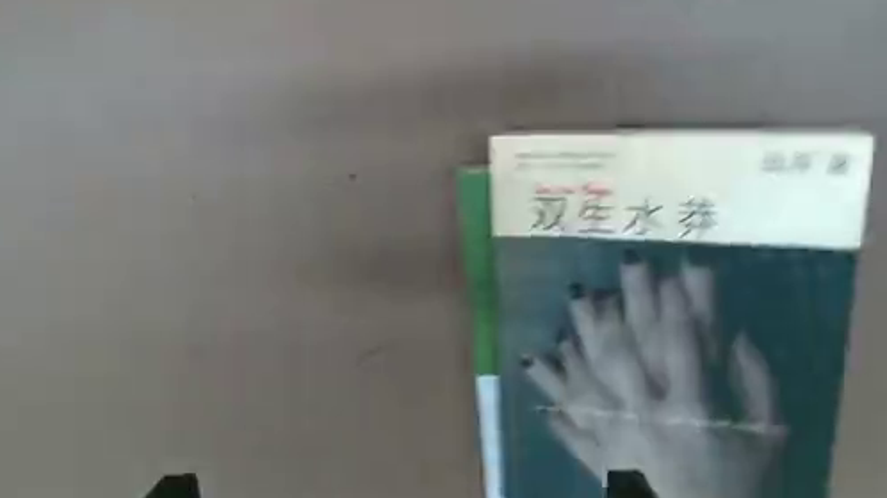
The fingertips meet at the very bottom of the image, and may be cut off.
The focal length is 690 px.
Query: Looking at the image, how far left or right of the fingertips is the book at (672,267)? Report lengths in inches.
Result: Right 4.5 in
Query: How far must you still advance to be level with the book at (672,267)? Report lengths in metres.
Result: Around 0.177 m
